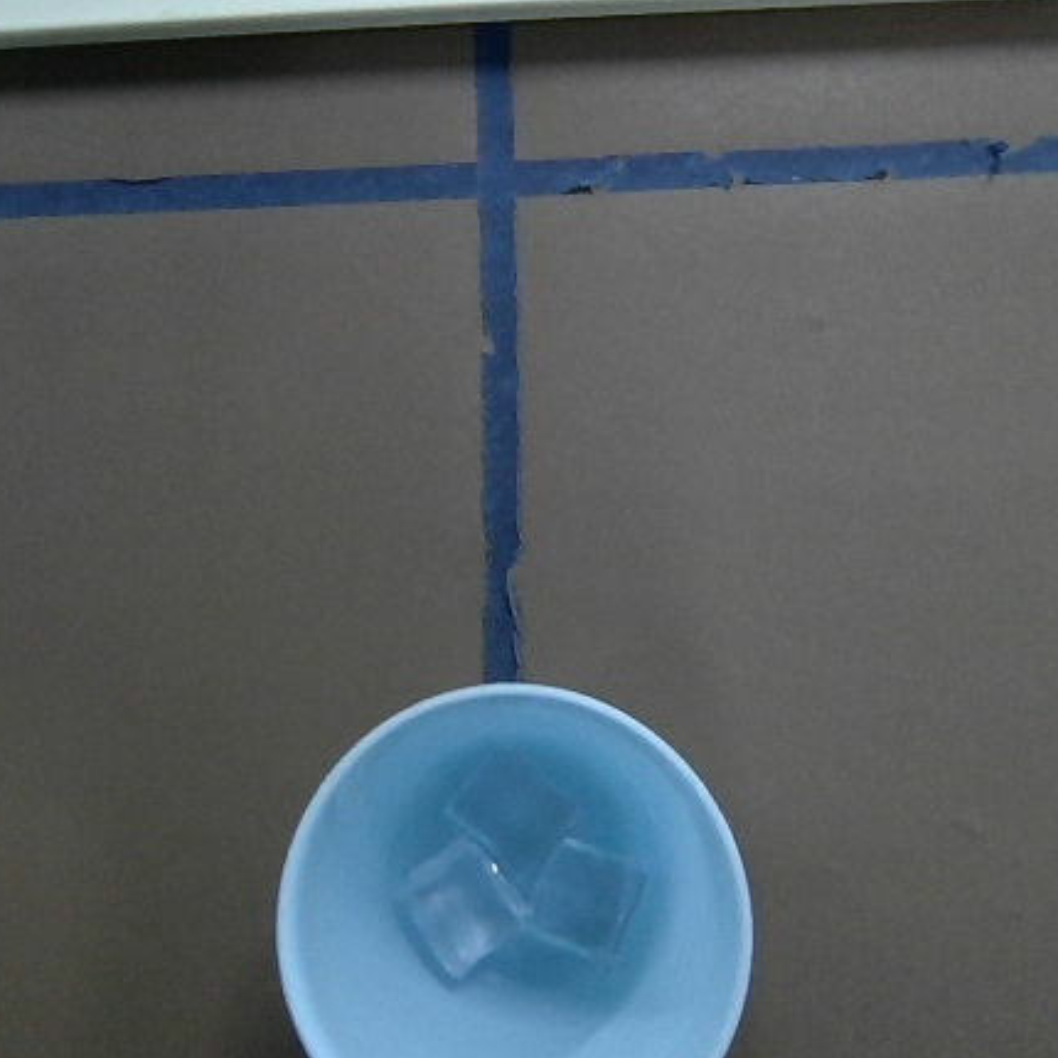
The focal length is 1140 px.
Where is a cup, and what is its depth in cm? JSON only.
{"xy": [333, 867], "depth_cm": 20.5}
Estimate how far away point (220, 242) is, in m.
0.30
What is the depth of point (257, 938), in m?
0.27
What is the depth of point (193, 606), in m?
0.28
